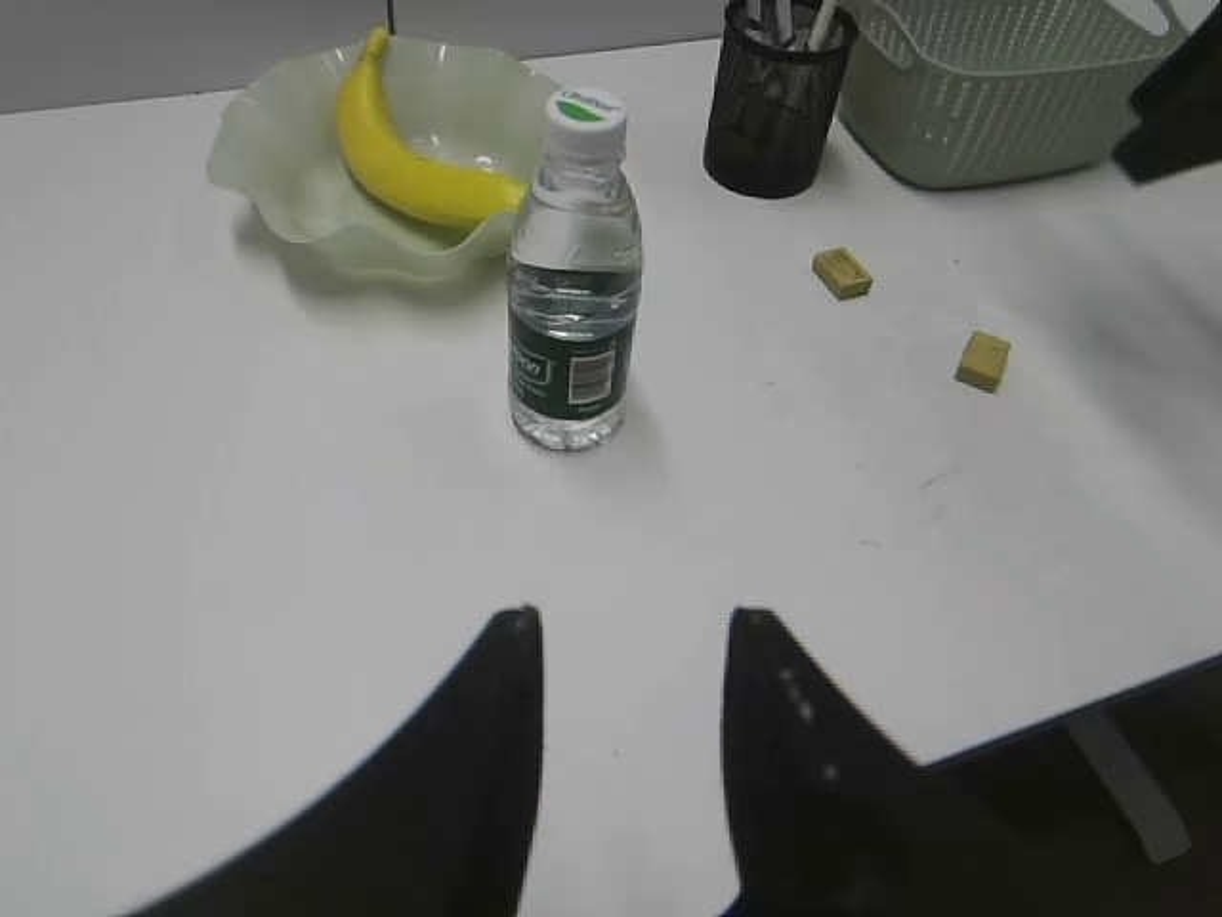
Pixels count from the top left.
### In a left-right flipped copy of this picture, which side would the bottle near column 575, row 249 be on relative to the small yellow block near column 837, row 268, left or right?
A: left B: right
B

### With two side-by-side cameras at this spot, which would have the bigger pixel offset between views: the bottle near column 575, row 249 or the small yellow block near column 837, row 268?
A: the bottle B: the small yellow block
A

